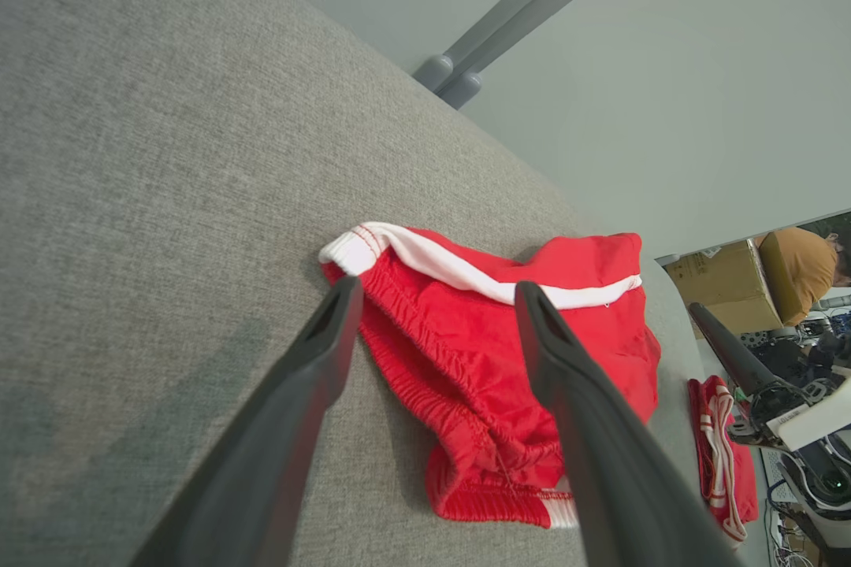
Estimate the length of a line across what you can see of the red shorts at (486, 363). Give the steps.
True span ≈ 12.9 cm
Opposite edges: (480, 521), (491, 254)
Span in pixels = √((491 - 480)² + (521 - 254)²) = 267 px
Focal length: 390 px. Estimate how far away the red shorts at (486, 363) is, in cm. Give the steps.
Depth = focal length × true span / span in pixels = 390 × 12.9 / 267 = 18.8 cm
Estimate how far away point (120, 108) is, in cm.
12.0
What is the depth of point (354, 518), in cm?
13.5
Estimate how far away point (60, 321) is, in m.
0.096
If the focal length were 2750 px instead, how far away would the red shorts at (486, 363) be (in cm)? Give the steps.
Depth = focal length × true span / span in pixels = 2750 × 12.9 / 267 = 132.9 cm
